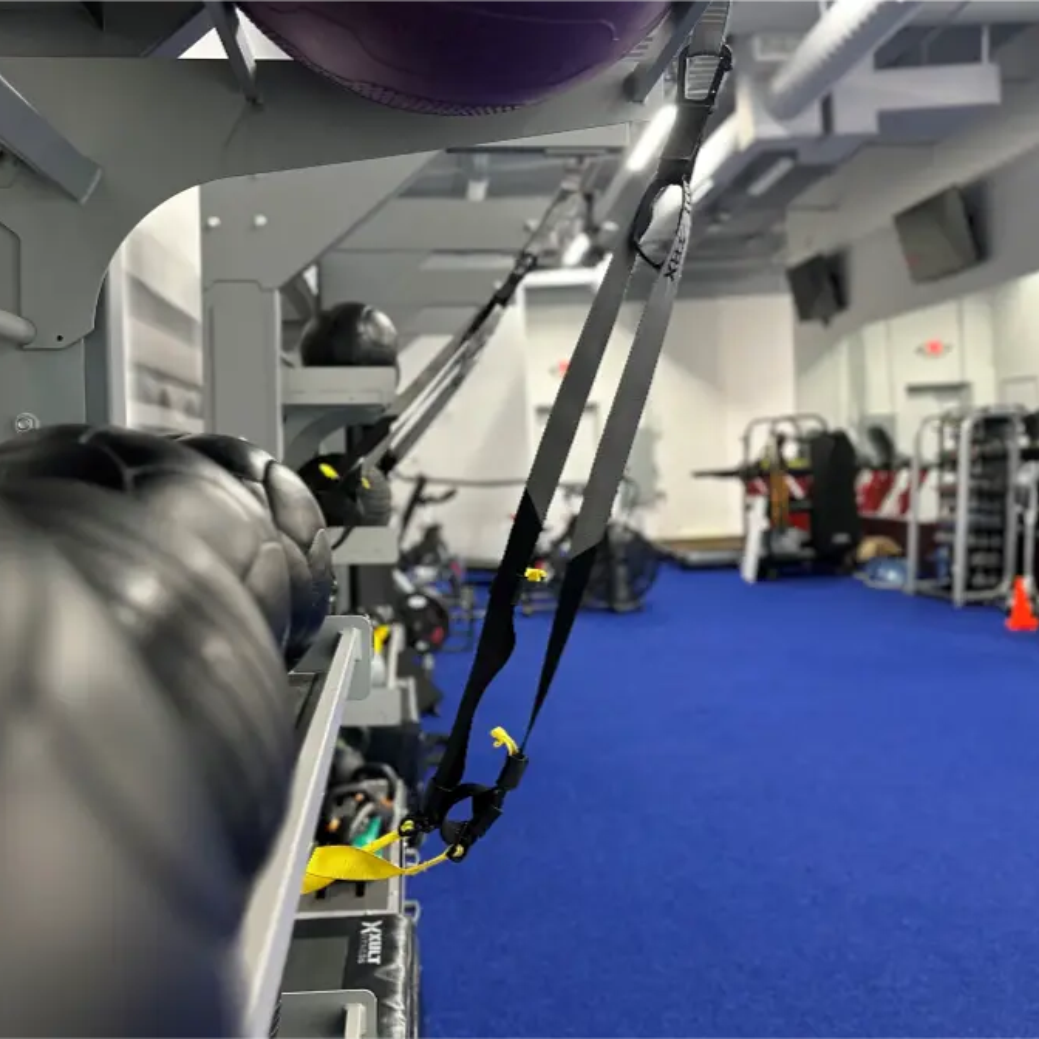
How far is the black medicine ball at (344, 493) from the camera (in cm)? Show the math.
Opposite edges: (303, 480), (389, 481)
Real span: about 19.5 cm
Apparent span = sqrt((389 - 303)^2 + (481 - 480)^2) = 86 px
Focal length: about 950 px
Depth = focal length * real span / apparent span = 950 * 19.5 / 86 = 215.4 cm
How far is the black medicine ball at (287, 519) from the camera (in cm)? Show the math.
Opposite edges: (183, 437), (293, 666)
Real span: about 25.4 cm
Apparent span = sqrt((293 - 183)^2 + (666 - 437)^2) = 254 px
Depth = focal length * real span / apparent span = 950 * 25.4 / 254 = 95.0 cm
